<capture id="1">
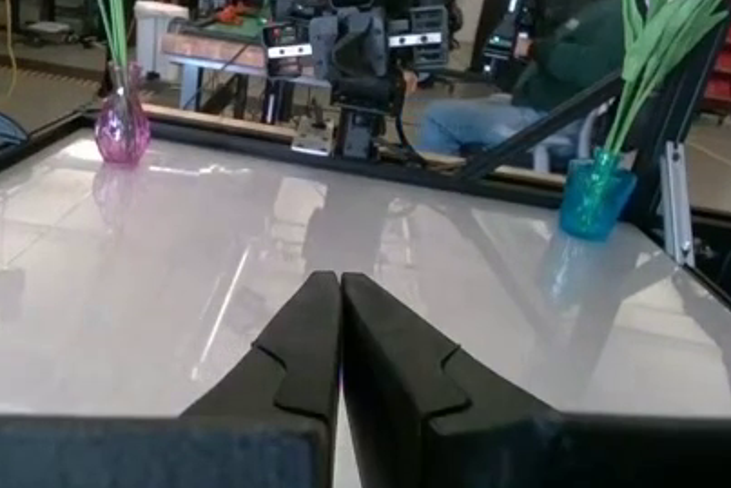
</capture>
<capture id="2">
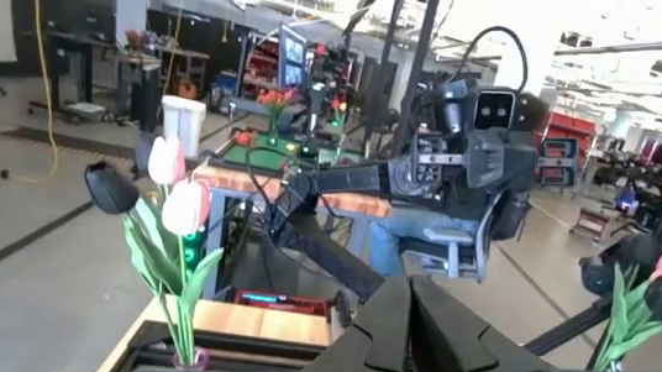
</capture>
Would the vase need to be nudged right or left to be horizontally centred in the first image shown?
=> left
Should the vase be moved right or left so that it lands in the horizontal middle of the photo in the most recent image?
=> right
